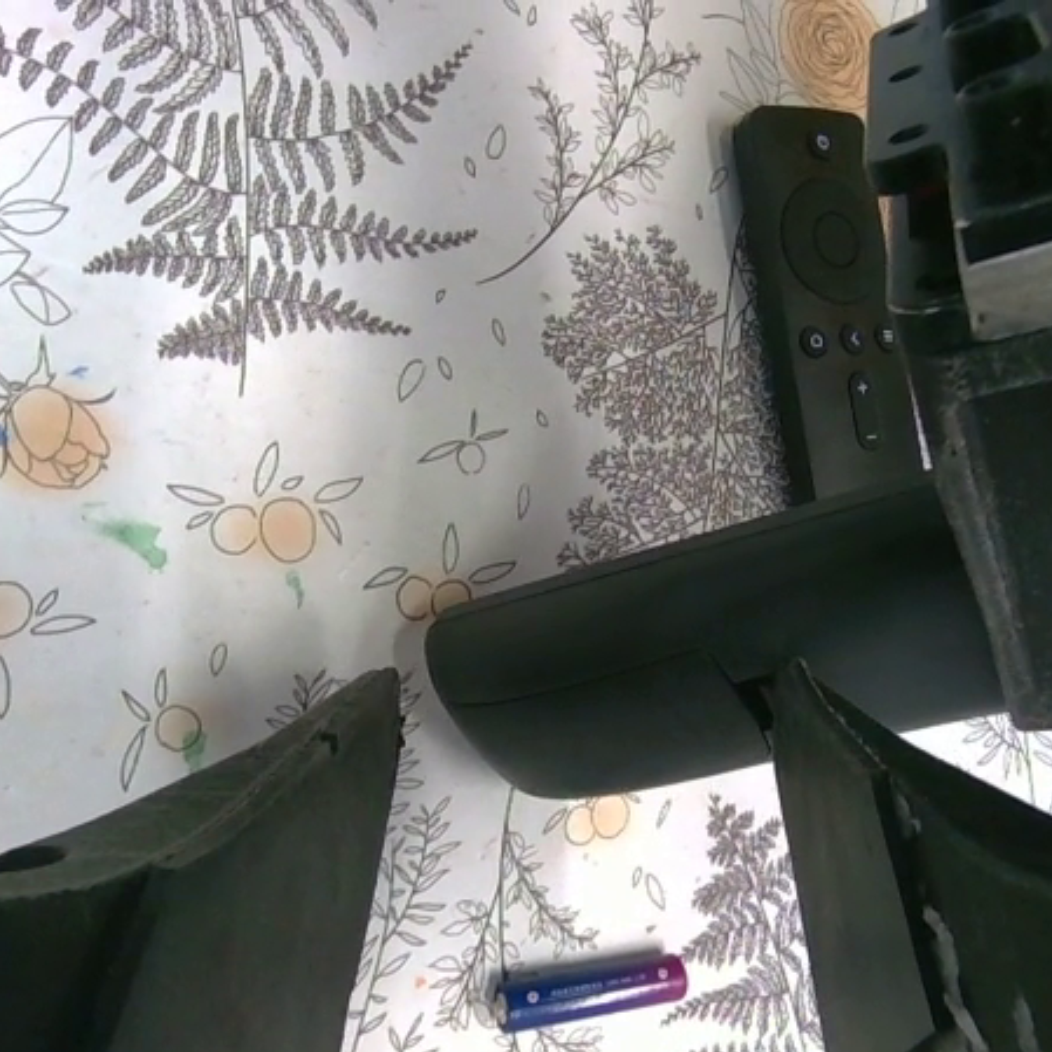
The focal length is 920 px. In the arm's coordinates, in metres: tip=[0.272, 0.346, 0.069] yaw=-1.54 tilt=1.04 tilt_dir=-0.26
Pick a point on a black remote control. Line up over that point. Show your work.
Black remote control: at (814, 235)
Going straight down, the gripper lands at: (564, 689)
Error right in the image: about 0.079 m
Error up in the image: about 0.110 m
Image right, in the arm's axes = (cos(yaw), sin(yaw)) = (cos(-1.54), sin(-1.54)) = (0.031, -1.000)
Image up, in the arm's axes = (-sin(yaw), cos(yaw)) = (1.000, 0.031)
Move = error right * image right + error up * image up = 0.079 * (0.031, -1.000) + 0.110 * (1.000, 0.031) = (0.112, -0.076) m
Goal = tip + move = (0.272, 0.346) + (0.112, -0.076) = (0.384, 0.270) m
Length of the move = sqrt(0.112^2 + (-0.076)^2) = 0.135 m
Lined up to begin with (within 0.02 m)? 0.135 >= 0.02, so no
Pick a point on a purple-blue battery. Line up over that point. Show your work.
Purple-blue battery: at (596, 989)
Going straight down, the gripper lands at: (564, 689)
Error right in the image: about 0.025 m
Error up in the image: about -0.065 m
Image right, in the arm's axes = (cos(yaw), sin(yaw)) = (cos(-1.54), sin(-1.54)) = (0.031, -1.000)
Image up, in the arm's axes = (-sin(yaw), cos(yaw)) = (1.000, 0.031)
Move = error right * image right + error up * image up = 0.025 * (0.031, -1.000) + (-0.065) * (1.000, 0.031) = (-0.064, -0.027) m
Goal = tip + move = (0.272, 0.346) + (-0.064, -0.027) = (0.208, 0.319) m
Length of the move = sqrt((-0.064)^2 + (-0.027)^2) = 0.069 m
Lined up to begin with (within 0.02 m)? 0.069 >= 0.02, so no
